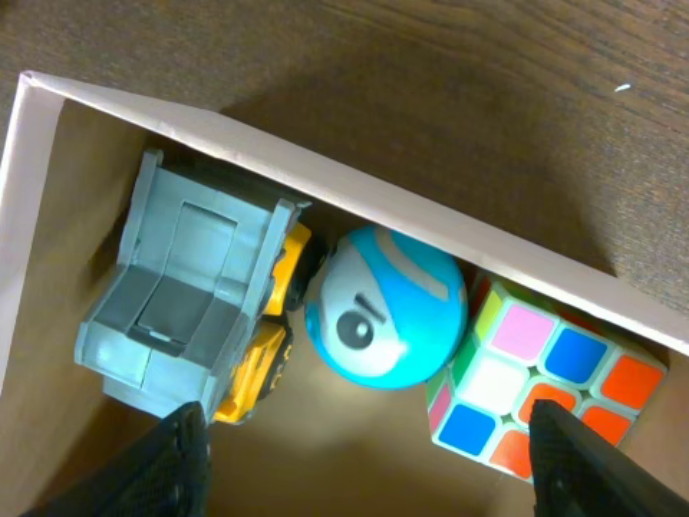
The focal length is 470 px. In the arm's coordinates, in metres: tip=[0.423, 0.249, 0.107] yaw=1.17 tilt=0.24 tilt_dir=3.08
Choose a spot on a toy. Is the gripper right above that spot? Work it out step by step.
Toy: at (386, 310)
Going straight down, the gripper lands at: (371, 328)
Gap right in the picture ≈ 0.005 m
Gap up in the picture ≈ 0.006 m
Picture right, in the arm's axes = (cos(yaw), sin(yaw)) = (cos(1.17), sin(1.17)) = (0.390, 0.921)
Picture up, in the arm's axes = (-sin(yaw), cos(yaw)) = (-0.921, 0.390)
Move = gap right × picture right + gap up × picture up = 0.005 × (0.390, 0.921) + 0.006 × (-0.921, 0.390) = (-0.004, 0.007) m
New position = tip + move = (0.423, 0.249) + (-0.004, 0.007) = (0.419, 0.256) m
Length of the move = √((-0.004)² + 0.007²) = 0.008 m
Lined up (within 0.02 m)? 0.008 < 0.02, so yes
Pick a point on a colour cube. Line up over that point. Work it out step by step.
Colour cube: at (537, 354)
Going straight down, the gripper lands at: (371, 328)
Gap right in the picture ≈ 0.052 m
Gap up in the picture ≈ -0.006 m
Picture right, in the arm's axes = (cos(yaw), sin(yaw)) = (cos(1.17), sin(1.17)) = (0.390, 0.921)
Picture up, in the arm's axes = (-sin(yaw), cos(yaw)) = (-0.921, 0.390)
Move = gap right × picture right + gap up × picture up = 0.052 × (0.390, 0.921) + (-0.006) × (-0.921, 0.390) = (0.026, 0.046) m
New position = tip + move = (0.423, 0.249) + (0.026, 0.046) = (0.449, 0.295) m
Length of the move = √(0.026² + 0.046²) = 0.053 m
Already lined up (within 0.02 m)? 0.053 ≥ 0.02, so no
